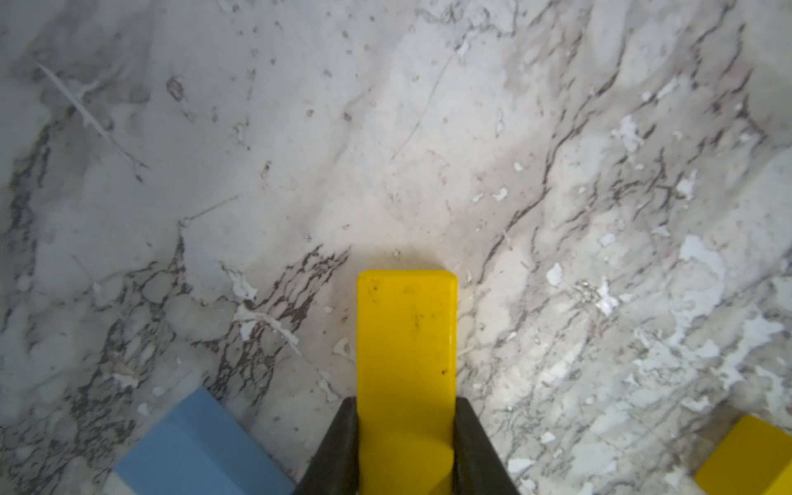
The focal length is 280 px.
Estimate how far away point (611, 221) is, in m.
0.095
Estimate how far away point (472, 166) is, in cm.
9.4
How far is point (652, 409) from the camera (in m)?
0.101
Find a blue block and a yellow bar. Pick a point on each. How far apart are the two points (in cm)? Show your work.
Blue block: pixel (196, 456), depth ≈ 8.6 cm
Yellow bar: pixel (405, 301), depth ≈ 7.4 cm
Difference in the image plane ≈ 8.0 cm
Depth difference = 8.6 - 7.4 = 1.2 cm
Total distance = √(difference in the image plane² + depth difference²) = √(8.0² + 1.2²) = 8.1 cm
